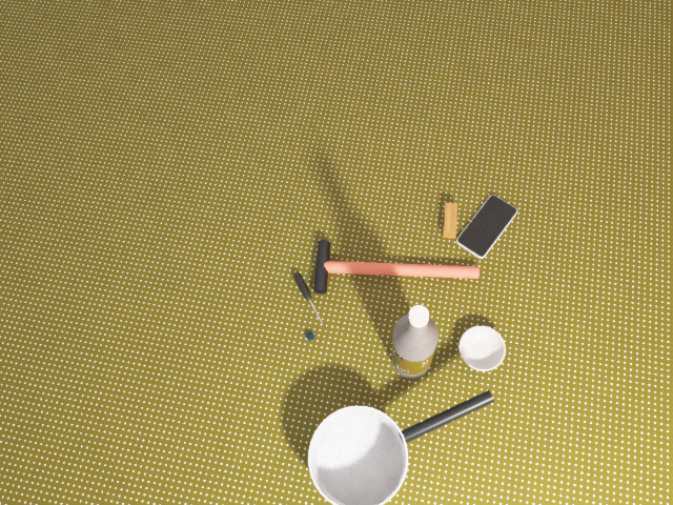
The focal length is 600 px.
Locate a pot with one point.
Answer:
(370, 451)

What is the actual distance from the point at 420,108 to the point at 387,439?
0.745m

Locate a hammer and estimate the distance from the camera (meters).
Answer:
(382,268), 1.213 meters

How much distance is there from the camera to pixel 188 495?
3.604ft

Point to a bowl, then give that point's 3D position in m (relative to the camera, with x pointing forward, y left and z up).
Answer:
(482,348), at (1.155, -0.285, -0.188)

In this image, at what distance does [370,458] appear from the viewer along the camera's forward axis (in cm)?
109.4

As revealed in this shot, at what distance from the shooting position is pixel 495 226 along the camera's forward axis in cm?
124.7

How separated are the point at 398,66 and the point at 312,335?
2.267 feet

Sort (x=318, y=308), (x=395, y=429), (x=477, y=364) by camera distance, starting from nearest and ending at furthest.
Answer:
(x=395, y=429) → (x=477, y=364) → (x=318, y=308)

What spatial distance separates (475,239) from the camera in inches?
48.81

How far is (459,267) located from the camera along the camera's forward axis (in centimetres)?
120.1

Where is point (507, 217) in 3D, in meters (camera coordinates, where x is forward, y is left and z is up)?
(1.254, -0.363, 0.075)

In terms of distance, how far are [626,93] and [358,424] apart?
967 mm

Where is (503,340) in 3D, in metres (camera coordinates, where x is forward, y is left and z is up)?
(1.131, -0.319, -0.168)

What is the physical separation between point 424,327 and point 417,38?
2.806ft

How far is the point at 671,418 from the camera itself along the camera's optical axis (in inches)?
42.58

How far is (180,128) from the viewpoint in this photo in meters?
1.415

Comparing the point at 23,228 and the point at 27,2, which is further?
the point at 27,2

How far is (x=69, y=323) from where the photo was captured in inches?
49.09

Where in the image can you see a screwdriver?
(304, 289)

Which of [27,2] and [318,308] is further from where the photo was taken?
[27,2]
